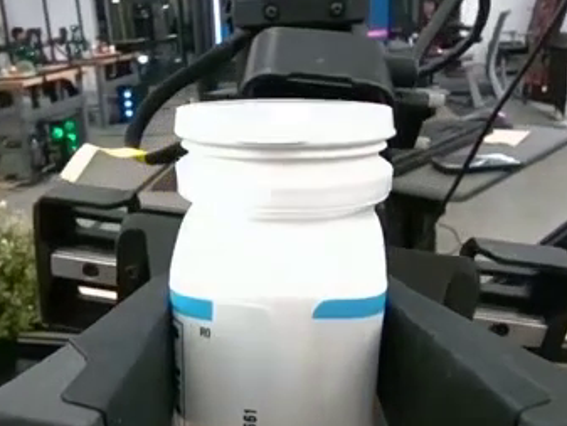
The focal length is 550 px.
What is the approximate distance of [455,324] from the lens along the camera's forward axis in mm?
87

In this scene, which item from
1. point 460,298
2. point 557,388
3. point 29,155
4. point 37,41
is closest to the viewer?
point 557,388

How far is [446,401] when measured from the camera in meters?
0.08

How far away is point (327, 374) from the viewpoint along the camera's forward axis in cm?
8.2

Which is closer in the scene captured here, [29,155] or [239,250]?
[239,250]

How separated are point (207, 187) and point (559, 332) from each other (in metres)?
0.16

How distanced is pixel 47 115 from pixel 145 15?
1.39 meters

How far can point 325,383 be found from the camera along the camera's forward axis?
0.08m

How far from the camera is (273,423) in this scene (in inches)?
3.22

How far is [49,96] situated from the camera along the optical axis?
4434 mm

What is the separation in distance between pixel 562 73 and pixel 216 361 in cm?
514.9

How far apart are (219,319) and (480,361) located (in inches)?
1.40

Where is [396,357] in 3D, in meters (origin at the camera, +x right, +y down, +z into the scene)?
(0.018, 0.024, 0.093)

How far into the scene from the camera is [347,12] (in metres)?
0.23

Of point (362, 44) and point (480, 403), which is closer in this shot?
point (480, 403)

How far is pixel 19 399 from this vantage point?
5.9 centimetres

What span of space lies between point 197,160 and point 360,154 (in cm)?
2.4

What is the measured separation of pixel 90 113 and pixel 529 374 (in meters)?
5.14

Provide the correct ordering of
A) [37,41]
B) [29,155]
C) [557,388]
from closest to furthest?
[557,388], [29,155], [37,41]

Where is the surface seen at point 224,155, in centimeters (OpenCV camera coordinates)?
(-0.9, -0.8, 7.7)

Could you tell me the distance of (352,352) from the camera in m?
0.08

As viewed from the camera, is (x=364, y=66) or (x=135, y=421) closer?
(x=135, y=421)

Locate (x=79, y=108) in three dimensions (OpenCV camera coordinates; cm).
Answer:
(-173.8, -88.9, 447.2)
